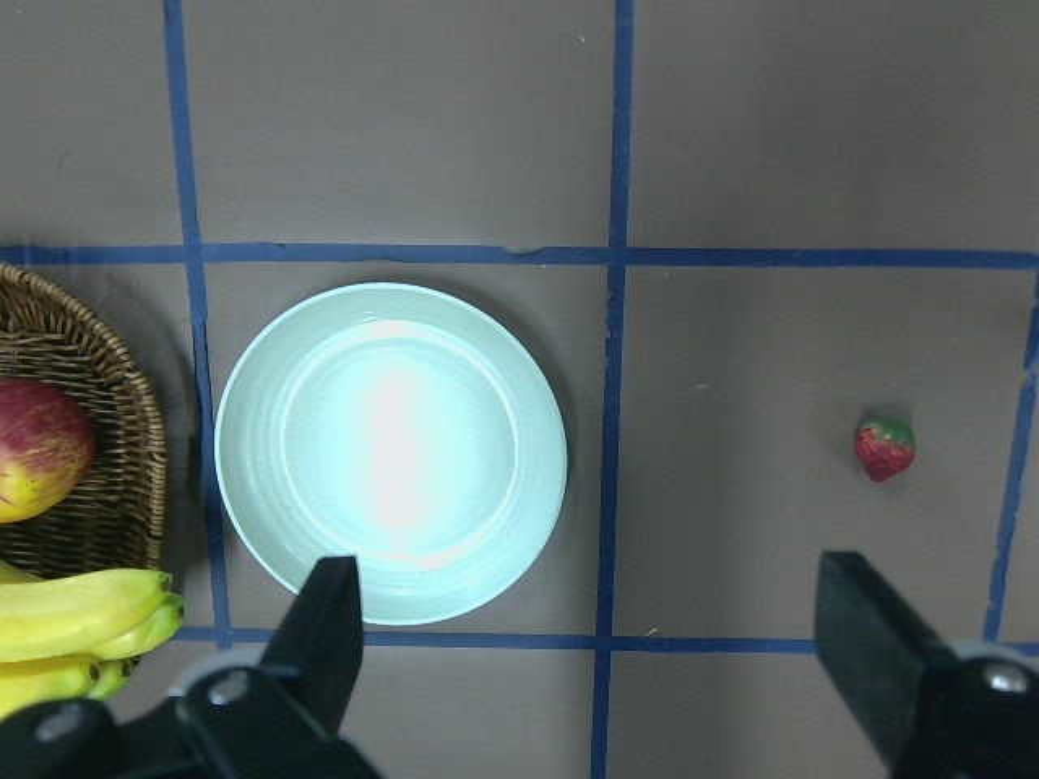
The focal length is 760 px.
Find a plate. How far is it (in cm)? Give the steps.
Location: (392, 434)
Edges: (227, 384), (556, 518)
Size in the image = sqrt((556 - 227)^2 + (518 - 384)^2) = 355 px
Physical size ≈ 19.7 cm
Distance = focal length * physical size / size in the image = 760 * 19.7 / 355 = 42.2 cm
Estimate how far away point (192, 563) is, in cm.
46.7
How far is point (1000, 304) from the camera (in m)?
0.43
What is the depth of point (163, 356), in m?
0.44
